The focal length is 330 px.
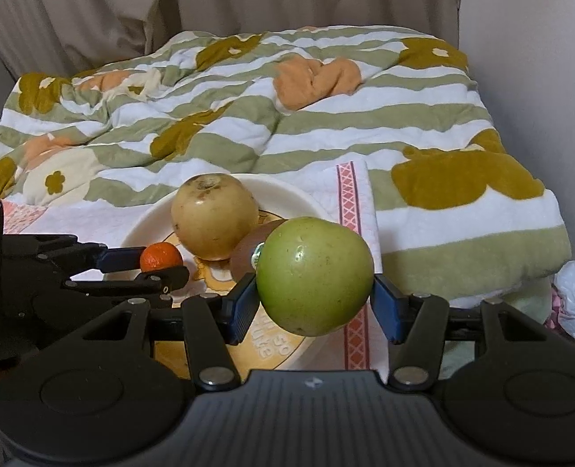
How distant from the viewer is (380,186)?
453mm

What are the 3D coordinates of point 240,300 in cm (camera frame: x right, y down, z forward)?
(-1.7, 2.4, 11.7)

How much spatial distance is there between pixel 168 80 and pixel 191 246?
2.873 feet

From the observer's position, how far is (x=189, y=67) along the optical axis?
0.928 meters

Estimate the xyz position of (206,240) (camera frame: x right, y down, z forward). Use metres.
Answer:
(-0.060, 0.006, 0.242)

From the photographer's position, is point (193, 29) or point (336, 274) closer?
point (336, 274)

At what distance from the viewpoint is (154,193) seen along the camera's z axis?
56.7 cm

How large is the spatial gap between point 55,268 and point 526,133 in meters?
0.921

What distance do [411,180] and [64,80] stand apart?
1167 mm

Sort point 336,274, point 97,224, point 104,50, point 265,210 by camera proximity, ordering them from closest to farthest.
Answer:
point 336,274 → point 265,210 → point 97,224 → point 104,50

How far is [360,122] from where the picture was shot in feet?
2.115

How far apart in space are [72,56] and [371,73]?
1.278m

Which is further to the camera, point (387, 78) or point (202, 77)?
point (202, 77)

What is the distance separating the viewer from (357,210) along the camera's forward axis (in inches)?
11.20

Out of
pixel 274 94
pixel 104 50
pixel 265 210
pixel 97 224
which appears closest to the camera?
pixel 265 210

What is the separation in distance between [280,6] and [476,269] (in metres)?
1.181

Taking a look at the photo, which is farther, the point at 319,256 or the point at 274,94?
the point at 274,94

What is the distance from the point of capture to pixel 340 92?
71.6 centimetres

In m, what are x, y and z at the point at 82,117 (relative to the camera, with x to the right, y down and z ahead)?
(-0.646, -0.339, 0.842)

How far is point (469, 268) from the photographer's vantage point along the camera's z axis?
35.6 centimetres

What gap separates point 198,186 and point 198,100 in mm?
644

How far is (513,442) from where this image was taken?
1.37 inches

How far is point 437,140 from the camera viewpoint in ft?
1.855
